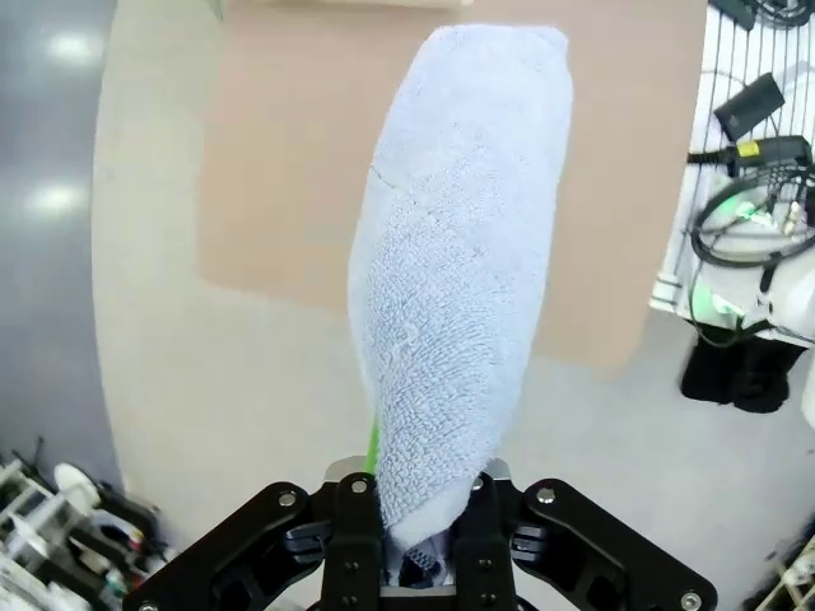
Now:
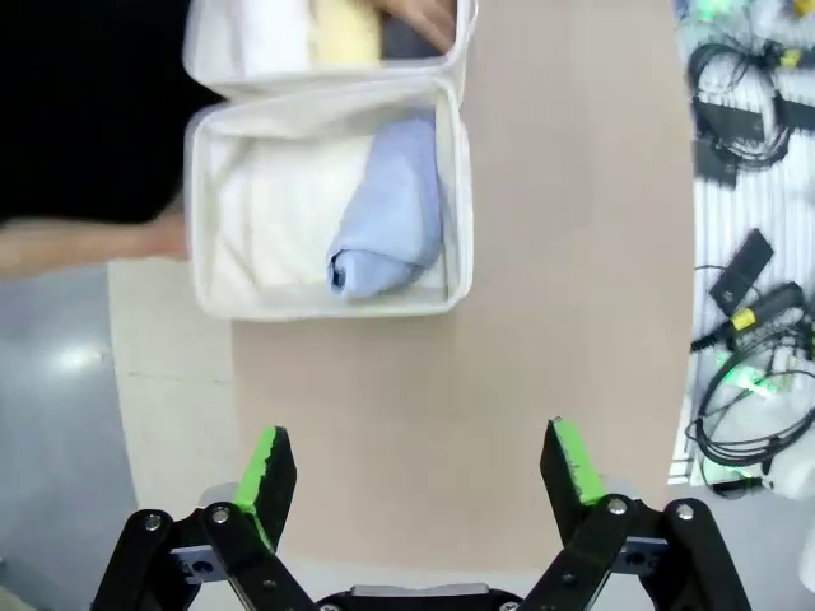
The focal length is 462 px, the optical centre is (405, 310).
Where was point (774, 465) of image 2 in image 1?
[775, 281]
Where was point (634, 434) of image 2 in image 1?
[628, 199]
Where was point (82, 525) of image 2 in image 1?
[37, 343]
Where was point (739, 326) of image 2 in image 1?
[743, 153]
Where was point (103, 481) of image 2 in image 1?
[64, 293]
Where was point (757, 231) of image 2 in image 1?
[770, 75]
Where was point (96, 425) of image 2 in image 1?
[65, 232]
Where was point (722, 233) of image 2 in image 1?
[734, 65]
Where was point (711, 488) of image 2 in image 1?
[697, 326]
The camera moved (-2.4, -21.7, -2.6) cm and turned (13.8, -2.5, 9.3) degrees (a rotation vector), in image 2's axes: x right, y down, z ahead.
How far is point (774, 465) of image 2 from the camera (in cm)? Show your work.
Same point in image 1: (775, 281)
Lens distortion: too large to triangulate
Depth ≈ 45.6 cm
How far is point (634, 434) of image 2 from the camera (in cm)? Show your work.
Same point in image 1: (628, 199)
Lens distortion: too large to triangulate
Depth ≈ 53.7 cm
